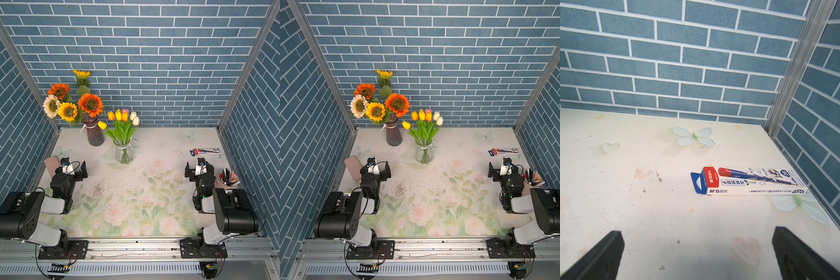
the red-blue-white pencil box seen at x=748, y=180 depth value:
28 cm
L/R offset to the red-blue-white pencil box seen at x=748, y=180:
right: 10 cm
